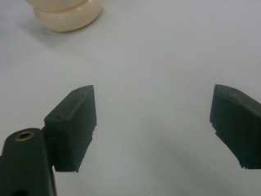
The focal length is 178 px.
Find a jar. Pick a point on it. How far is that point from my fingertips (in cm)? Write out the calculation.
Where the fingertips would meet: pixel (154, 108), depth ≈ 11.2 cm
Jar: pixel (66, 12), depth ≈ 24.0 cm
Forward = object depth - fingertip depth = 24.0 - 11.2 = 12.8 cm
Right of the fingertips ≈ -11.0 cm
Down from the fingertips ≈ -12.2 cm
Total distance = √(forward² + right² + down²) = √(12.8² + (-11.0)² + (-12.2)²) = 20.8 cm
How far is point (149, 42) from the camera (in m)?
0.232
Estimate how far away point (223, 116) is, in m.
0.090
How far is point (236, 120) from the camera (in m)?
0.081
